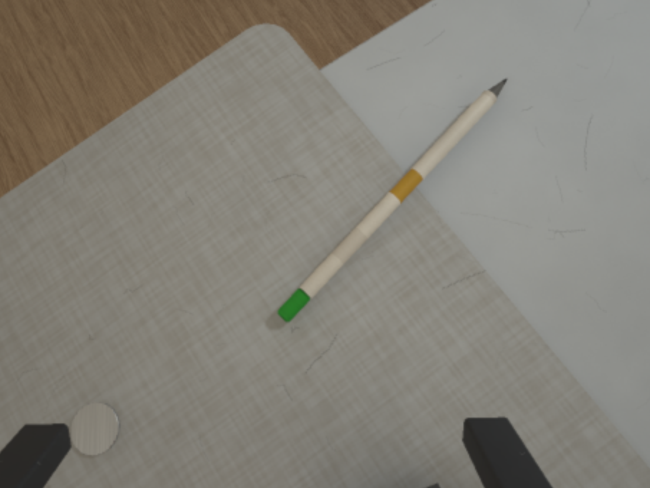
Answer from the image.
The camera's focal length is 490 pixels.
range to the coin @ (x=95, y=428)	20.4 centimetres
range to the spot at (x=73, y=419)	20.6 centimetres
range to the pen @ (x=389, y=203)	21.1 centimetres
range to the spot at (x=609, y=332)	19.9 centimetres
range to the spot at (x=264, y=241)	22.0 centimetres
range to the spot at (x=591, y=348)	19.9 centimetres
